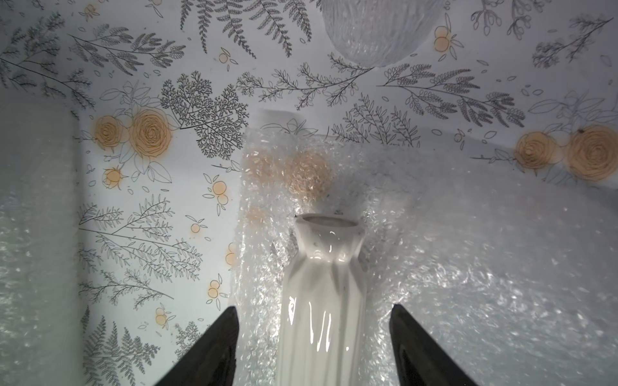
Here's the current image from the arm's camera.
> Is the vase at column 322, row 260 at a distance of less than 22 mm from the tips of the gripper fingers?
no
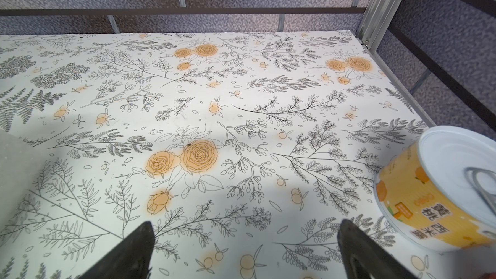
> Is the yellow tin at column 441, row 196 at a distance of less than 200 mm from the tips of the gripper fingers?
yes
